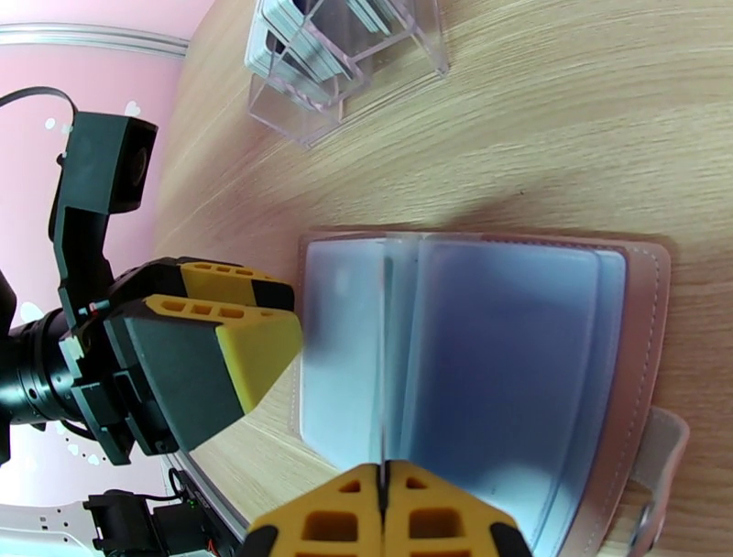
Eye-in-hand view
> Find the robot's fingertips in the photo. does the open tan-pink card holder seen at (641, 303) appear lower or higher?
higher
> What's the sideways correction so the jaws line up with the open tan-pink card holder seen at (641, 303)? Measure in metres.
0.065 m right
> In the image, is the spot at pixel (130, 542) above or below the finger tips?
below
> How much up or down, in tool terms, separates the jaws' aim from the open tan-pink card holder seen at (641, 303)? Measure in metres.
0.044 m up
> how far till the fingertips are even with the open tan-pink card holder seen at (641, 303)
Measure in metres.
0.013 m
